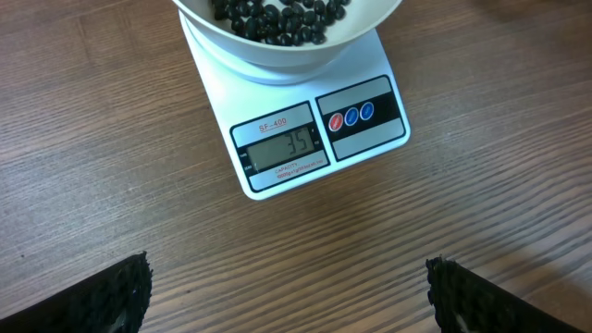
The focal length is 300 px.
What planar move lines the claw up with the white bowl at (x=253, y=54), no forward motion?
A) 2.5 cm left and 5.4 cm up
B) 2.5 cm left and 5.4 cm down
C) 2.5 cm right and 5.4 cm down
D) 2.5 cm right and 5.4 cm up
A
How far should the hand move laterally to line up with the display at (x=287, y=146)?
0.7 cm left
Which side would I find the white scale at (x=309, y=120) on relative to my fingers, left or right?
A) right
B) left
A
